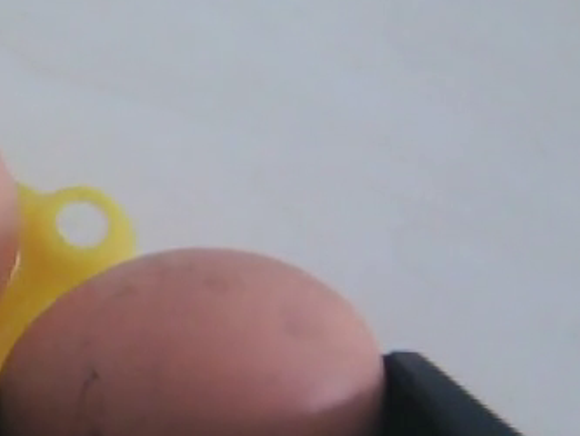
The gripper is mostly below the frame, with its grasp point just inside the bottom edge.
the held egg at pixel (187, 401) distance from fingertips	2.2 cm
